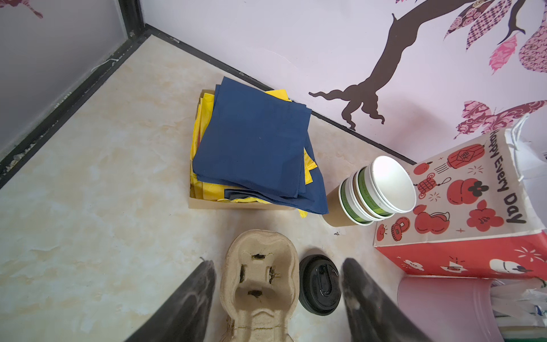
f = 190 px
Q: Depth to the cup carrier at (260, 284), please. In m, please. Return JSON.
A: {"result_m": 0.289}
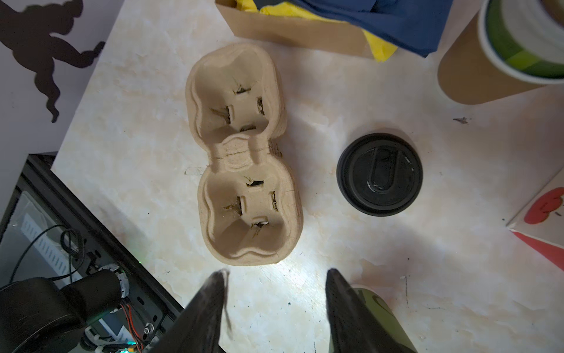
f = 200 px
Q: Depth to the loose black lid at (379, 174), please. In m, please. Return JSON.
A: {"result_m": 0.216}
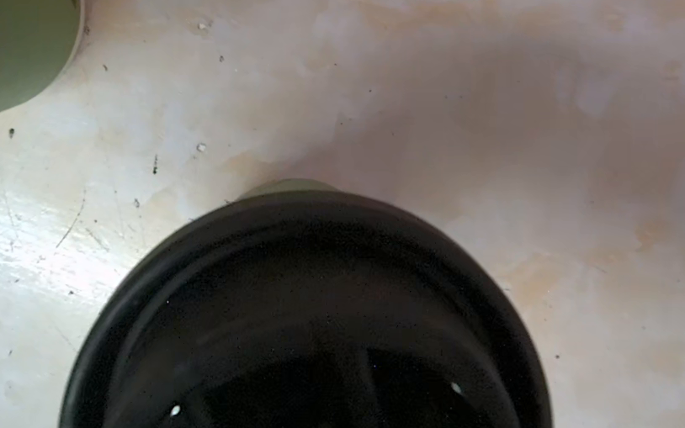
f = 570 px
Q: Depth to the surface at (438, 158), please. In m, please. Return JSON.
A: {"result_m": 0.208}
